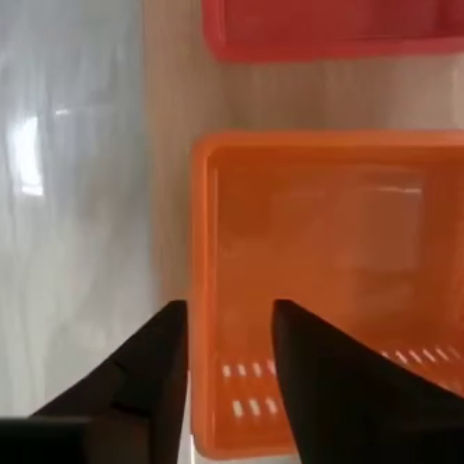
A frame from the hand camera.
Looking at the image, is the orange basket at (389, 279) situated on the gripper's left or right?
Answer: I'm going with right.
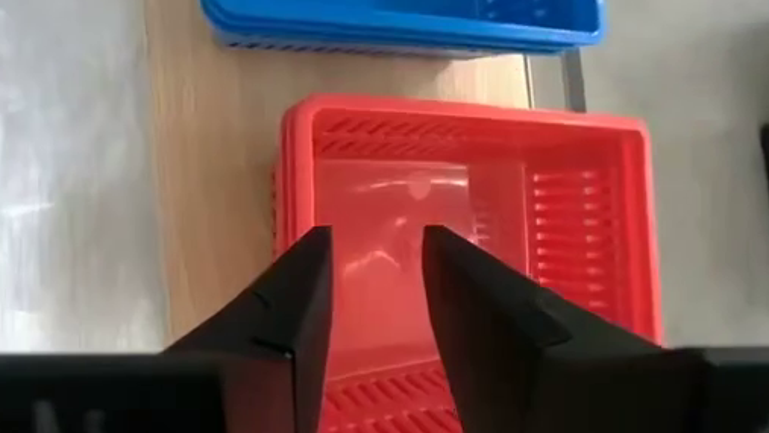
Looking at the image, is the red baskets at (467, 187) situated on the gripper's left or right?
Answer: I'm going with right.
